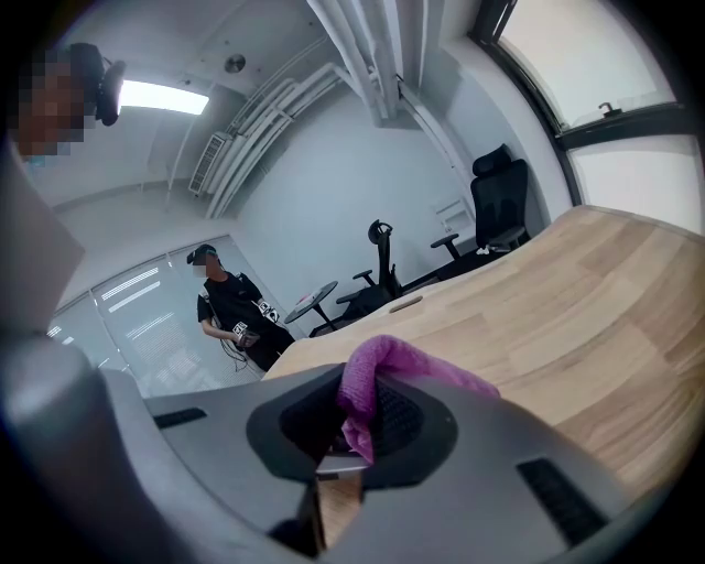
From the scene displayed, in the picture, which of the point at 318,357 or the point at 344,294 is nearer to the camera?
the point at 318,357

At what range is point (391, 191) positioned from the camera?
1736mm

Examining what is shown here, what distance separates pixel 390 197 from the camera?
1.767m

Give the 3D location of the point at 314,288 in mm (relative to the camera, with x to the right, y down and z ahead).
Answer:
(-652, 87, 2505)

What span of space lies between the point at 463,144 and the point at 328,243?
1874mm

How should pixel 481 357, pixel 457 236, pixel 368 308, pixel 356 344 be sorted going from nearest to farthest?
pixel 481 357
pixel 356 344
pixel 457 236
pixel 368 308

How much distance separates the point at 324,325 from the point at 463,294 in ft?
8.821

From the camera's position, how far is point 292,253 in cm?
236.5

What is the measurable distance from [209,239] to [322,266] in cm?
176.8

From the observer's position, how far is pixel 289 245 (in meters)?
2.325

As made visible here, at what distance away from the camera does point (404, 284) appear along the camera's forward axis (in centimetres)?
216.0

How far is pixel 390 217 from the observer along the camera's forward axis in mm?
1860

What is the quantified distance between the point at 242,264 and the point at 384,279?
2.256 meters

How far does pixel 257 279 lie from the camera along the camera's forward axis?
2448 mm

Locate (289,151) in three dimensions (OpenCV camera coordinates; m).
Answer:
(-0.905, -1.750, 1.792)

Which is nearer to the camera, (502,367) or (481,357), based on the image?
(502,367)

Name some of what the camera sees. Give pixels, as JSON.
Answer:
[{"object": "cloth", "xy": [369, 391]}]

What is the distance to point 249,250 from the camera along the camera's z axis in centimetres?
247.7
